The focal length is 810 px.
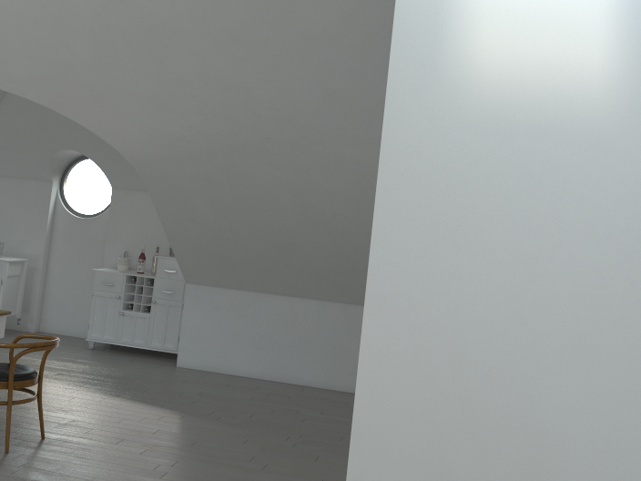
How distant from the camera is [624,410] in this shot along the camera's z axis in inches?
125

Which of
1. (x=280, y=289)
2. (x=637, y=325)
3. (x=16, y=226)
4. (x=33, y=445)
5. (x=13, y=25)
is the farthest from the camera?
(x=16, y=226)

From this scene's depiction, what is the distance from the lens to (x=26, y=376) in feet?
18.5

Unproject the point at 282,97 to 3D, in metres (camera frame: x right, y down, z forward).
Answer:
(-0.30, -1.12, 6.27)

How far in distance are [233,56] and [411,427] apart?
3.56 m

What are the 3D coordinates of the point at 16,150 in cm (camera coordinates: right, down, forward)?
(-369, -109, 979)

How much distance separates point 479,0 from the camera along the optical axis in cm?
329

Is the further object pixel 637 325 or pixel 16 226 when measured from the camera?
pixel 16 226

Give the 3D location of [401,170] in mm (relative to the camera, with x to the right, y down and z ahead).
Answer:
(341, -292, 3363)

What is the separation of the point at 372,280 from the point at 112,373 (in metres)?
5.56

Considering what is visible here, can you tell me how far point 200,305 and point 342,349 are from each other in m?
1.63

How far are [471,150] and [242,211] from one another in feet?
14.9

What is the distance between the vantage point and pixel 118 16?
5932 mm

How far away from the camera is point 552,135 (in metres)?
3.23

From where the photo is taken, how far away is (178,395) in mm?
7629

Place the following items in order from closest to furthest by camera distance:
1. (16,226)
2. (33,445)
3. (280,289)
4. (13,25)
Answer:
1. (33,445)
2. (13,25)
3. (280,289)
4. (16,226)

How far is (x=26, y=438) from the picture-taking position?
5.85 metres

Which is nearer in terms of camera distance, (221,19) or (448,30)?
(448,30)

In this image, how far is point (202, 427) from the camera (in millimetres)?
6624

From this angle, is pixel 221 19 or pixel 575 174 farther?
pixel 221 19

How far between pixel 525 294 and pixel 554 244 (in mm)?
232

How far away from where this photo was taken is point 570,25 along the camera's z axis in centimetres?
322

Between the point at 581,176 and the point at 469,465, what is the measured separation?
4.08 feet
